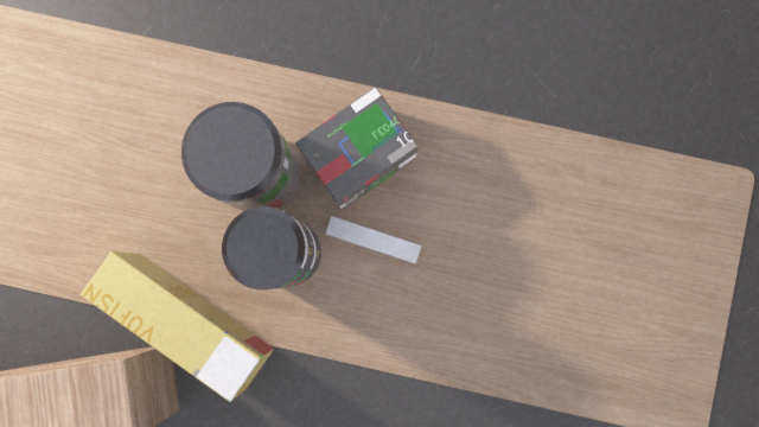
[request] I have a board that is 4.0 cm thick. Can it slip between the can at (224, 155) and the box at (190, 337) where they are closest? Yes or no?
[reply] Yes
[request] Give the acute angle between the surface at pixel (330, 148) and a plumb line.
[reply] 90°
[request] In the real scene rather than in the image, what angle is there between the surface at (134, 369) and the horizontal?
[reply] 90°
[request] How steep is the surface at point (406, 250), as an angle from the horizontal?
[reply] 0°
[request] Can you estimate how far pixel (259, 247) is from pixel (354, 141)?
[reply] 11.9 cm
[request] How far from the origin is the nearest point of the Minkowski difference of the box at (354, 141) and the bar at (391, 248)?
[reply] 0.7 cm
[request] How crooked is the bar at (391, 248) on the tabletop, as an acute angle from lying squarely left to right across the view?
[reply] 18°
